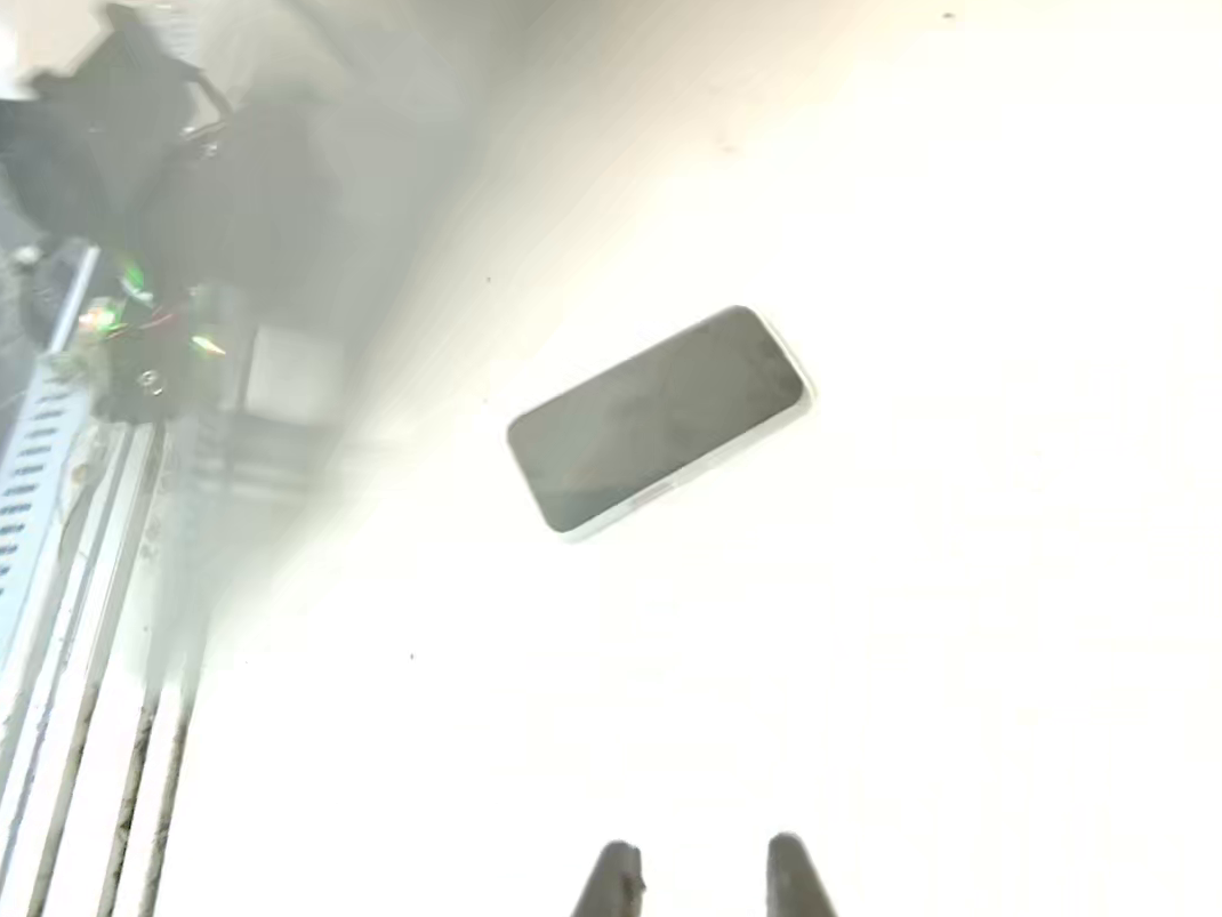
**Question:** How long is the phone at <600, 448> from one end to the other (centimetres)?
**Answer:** About 14.9 centimetres

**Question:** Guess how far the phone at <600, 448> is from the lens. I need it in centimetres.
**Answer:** About 39.2 centimetres

